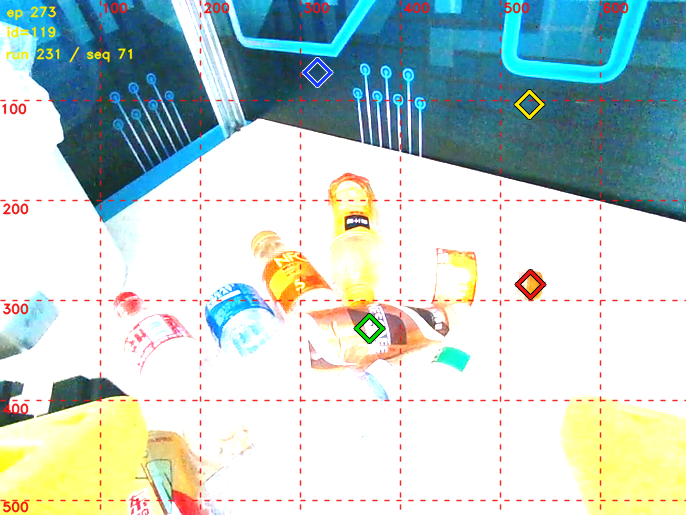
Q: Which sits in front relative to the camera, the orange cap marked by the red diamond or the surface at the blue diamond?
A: the orange cap marked by the red diamond
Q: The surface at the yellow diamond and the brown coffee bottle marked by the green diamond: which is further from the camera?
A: the surface at the yellow diamond
